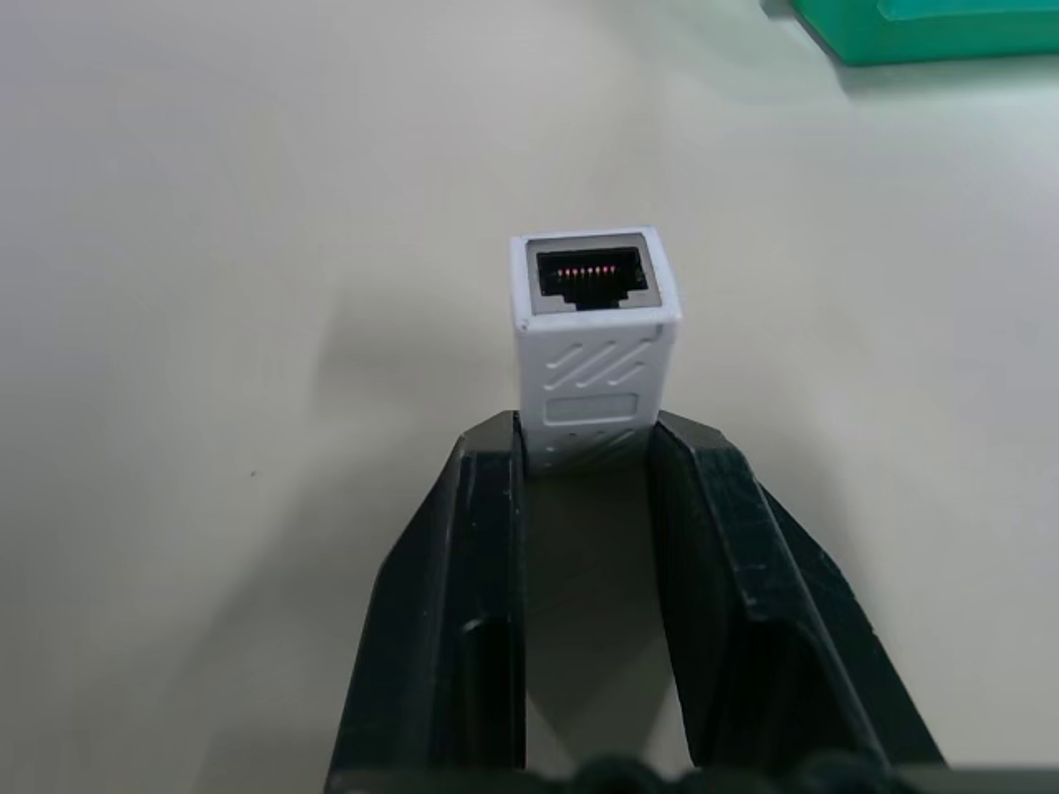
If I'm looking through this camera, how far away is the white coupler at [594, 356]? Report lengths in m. About 0.082 metres.
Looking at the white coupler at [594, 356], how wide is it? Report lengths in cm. About 1.9 centimetres.
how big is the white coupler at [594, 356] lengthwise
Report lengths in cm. About 3.0 centimetres.
